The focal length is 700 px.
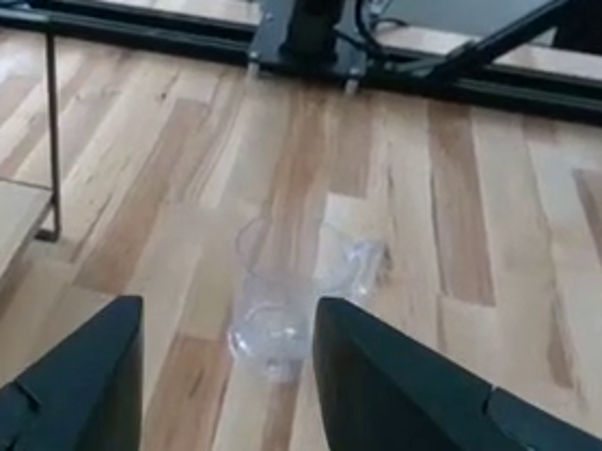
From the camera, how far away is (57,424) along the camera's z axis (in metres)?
0.064

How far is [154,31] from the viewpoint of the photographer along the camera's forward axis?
0.804 metres

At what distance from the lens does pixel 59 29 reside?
790 mm

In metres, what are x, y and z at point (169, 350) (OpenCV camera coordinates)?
(-0.090, 0.085, 0.468)

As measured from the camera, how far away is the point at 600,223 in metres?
0.675

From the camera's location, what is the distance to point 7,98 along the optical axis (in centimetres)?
67.3

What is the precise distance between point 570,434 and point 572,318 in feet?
1.733

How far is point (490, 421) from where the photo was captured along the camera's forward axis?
72 mm

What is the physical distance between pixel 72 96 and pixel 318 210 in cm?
28.8

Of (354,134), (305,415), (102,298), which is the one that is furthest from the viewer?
(354,134)

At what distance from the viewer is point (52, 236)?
0.530 meters

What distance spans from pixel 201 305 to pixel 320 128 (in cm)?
28.1

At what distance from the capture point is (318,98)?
0.769 metres

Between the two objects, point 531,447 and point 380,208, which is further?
point 380,208

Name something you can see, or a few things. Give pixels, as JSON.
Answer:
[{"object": "glass cup", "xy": [279, 296]}]

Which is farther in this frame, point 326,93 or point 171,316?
point 326,93

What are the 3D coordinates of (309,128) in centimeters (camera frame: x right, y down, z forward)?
(0.5, -9.8, 71.8)

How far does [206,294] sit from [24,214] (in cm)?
14.4
